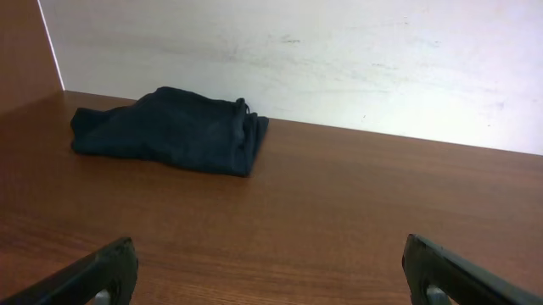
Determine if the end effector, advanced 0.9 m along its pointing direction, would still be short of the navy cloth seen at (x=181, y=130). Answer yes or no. no
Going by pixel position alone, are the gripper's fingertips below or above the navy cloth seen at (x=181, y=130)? below
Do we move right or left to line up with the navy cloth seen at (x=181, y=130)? left
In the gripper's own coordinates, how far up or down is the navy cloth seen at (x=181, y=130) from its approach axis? down: 0.092 m
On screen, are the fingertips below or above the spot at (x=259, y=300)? above
